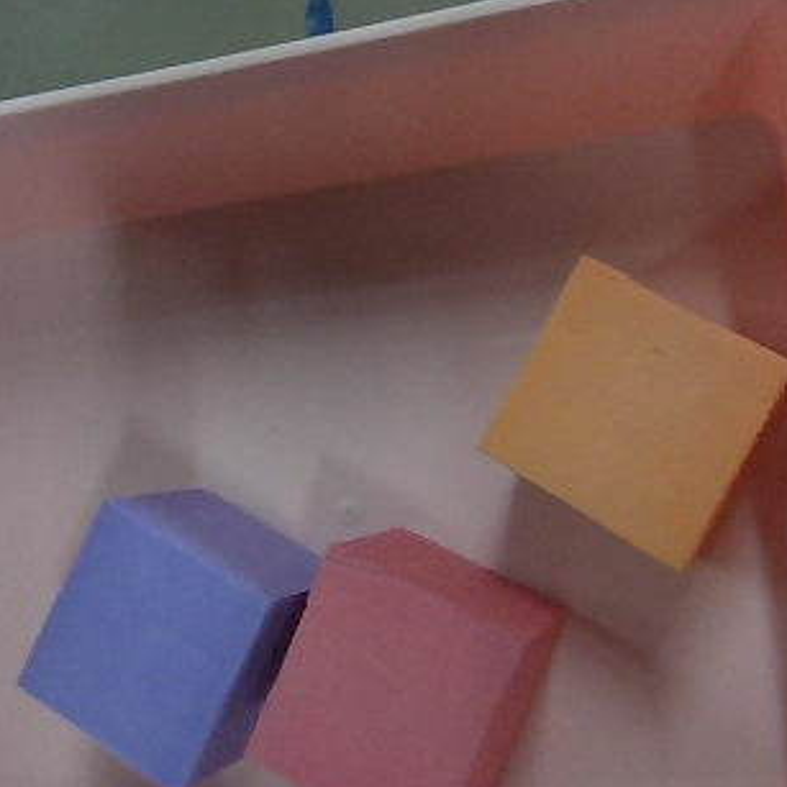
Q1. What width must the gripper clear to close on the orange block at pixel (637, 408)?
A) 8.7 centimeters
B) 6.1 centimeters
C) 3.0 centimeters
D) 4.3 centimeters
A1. B)

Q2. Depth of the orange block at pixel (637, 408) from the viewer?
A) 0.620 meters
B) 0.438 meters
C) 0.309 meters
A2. C)

